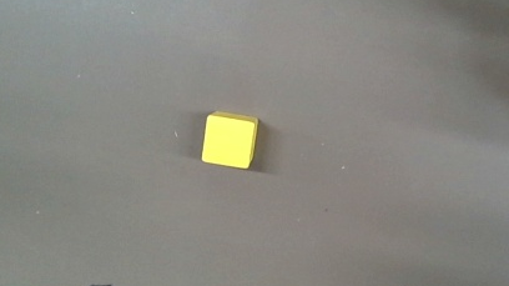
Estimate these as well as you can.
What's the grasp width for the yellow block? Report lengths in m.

0.052 meters

